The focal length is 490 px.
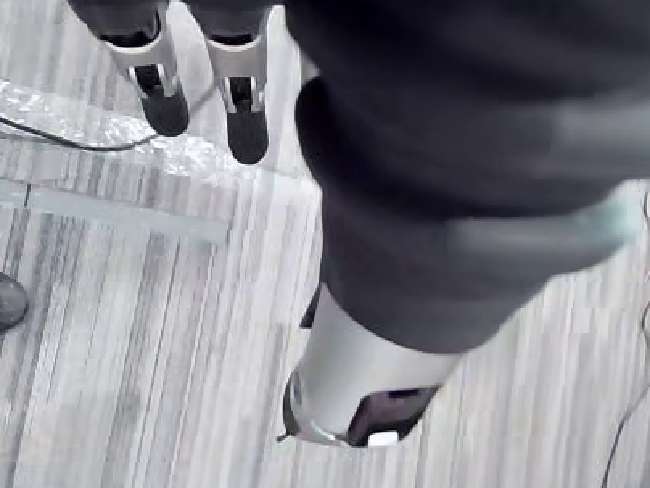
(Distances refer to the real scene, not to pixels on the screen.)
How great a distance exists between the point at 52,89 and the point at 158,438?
0.47 m

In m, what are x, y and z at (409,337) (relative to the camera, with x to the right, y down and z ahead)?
(0.017, 0.019, 0.103)

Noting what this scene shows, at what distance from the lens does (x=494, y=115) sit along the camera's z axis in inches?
2.59

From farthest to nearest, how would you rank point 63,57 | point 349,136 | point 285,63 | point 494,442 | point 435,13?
1. point 494,442
2. point 285,63
3. point 63,57
4. point 349,136
5. point 435,13

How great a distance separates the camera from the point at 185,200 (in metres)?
0.67

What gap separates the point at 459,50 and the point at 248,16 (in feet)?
0.22

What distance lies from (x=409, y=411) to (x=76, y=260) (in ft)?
1.89

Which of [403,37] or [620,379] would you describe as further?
[620,379]

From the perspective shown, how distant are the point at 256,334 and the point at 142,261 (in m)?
0.21

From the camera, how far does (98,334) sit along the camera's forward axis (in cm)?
62.4

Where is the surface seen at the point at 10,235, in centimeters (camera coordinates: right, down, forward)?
(-36.8, -0.9, 56.1)

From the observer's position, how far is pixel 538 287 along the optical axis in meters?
0.08

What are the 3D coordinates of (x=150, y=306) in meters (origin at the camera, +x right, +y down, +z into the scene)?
(-0.236, 0.085, 0.657)

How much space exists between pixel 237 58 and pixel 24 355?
57.7cm

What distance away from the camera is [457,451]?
40.58 inches

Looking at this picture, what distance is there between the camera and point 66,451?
2.012ft

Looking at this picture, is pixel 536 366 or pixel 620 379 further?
pixel 620 379

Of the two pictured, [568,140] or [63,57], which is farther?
[63,57]

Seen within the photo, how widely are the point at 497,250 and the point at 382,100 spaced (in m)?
0.03

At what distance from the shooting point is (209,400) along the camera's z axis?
2.351 feet

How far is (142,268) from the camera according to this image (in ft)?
2.12

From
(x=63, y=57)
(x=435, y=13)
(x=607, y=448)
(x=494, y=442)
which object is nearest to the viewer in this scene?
(x=435, y=13)

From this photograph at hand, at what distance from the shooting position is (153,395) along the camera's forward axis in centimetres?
66.9
